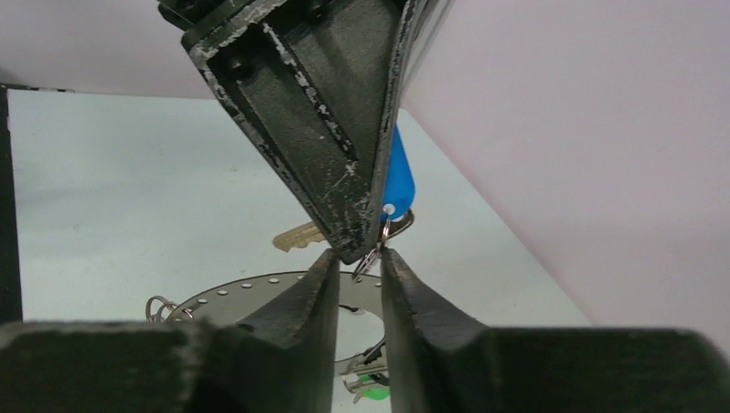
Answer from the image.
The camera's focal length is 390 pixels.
How far does the spot at pixel 28,233 lie from the point of view of this shot?
Answer:
381 millimeters
Can you tell how far the spot at pixel 516,292 is from the camera?
Answer:
621 millimeters
Any idea how far the spot at pixel 547,40 is from the spot at pixel 516,292?
Answer:
423 millimeters
Estimate how far from the lens the spot at pixel 101,183 is.
Answer:
454 millimeters
distance from camera to the spot at pixel 266,167?
Answer:
588 millimeters
How far apart are the spot at pixel 101,183 and the spot at pixel 28,233 in real space, point to point?
Answer:
94 millimeters
Determine whether the spot at pixel 388,33 is positioned at a distance of less than 300 millimeters from the camera.
Answer:
yes
Give me the depth of the spot at pixel 355,121.
Answer:
125 millimeters
